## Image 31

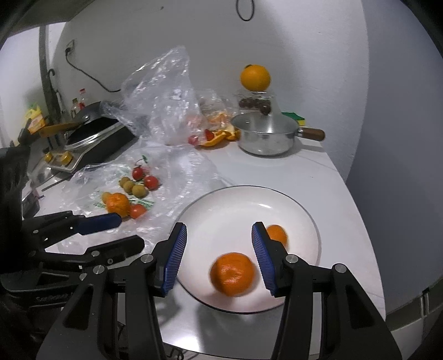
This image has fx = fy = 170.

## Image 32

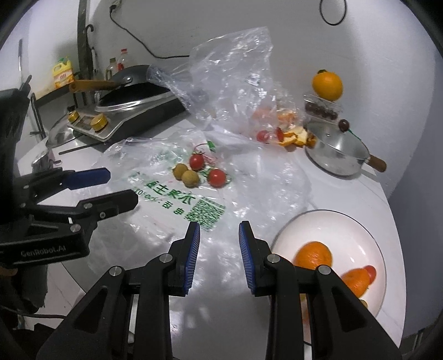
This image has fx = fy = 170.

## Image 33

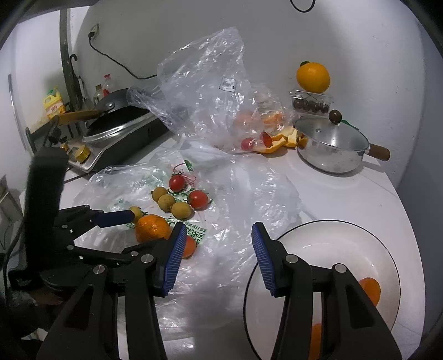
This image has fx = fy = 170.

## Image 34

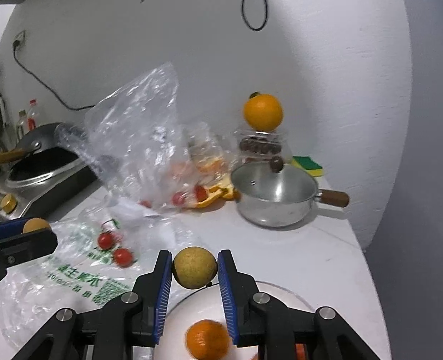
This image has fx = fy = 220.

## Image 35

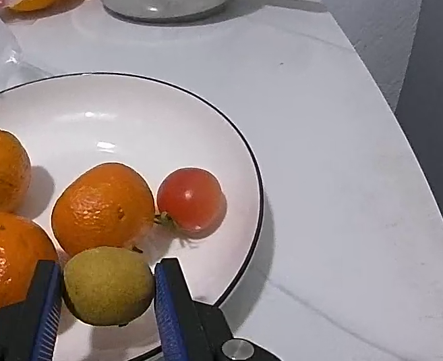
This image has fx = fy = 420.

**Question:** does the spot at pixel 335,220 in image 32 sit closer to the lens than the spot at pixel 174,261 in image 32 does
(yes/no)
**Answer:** No.

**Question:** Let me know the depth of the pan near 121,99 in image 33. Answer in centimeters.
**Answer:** Maybe 44.0cm.

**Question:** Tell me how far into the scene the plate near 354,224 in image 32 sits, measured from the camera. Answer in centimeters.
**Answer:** Maybe 17.9cm.

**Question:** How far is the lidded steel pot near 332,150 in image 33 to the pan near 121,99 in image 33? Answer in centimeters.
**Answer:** 58.6cm or so.

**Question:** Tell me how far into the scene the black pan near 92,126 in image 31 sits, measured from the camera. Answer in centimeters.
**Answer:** Close to 45.3cm.

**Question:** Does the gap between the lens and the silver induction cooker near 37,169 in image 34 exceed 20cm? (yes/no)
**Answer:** Yes.

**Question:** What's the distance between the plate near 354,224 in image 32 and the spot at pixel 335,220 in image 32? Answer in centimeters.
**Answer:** 3.5cm

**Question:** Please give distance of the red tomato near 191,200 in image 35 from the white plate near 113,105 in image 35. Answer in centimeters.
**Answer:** roughly 9.0cm

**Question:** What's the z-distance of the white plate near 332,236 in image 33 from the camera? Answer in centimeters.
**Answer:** It's 15.9cm away.

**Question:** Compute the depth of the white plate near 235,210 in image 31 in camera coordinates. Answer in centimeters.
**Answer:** The white plate near 235,210 in image 31 sits about 24.5cm away.

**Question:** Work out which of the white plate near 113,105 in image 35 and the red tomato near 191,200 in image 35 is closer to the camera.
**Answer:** I'd say the red tomato.

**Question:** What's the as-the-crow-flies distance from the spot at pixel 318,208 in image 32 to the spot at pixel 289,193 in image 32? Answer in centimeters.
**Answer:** Estimated: 9.0cm.

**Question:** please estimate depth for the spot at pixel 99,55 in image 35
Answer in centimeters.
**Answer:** Looks like 31.1cm.

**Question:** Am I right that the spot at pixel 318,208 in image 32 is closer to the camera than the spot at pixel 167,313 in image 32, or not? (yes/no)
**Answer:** No.

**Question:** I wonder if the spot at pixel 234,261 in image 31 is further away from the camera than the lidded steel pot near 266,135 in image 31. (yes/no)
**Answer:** No.

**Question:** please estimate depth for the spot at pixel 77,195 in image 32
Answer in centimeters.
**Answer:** The camera is 23.1cm from the spot at pixel 77,195 in image 32.

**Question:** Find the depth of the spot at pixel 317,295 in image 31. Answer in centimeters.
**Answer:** I'd estimate 13.5cm.

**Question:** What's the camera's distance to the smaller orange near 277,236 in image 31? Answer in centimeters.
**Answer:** I'd estimate 16.2cm.

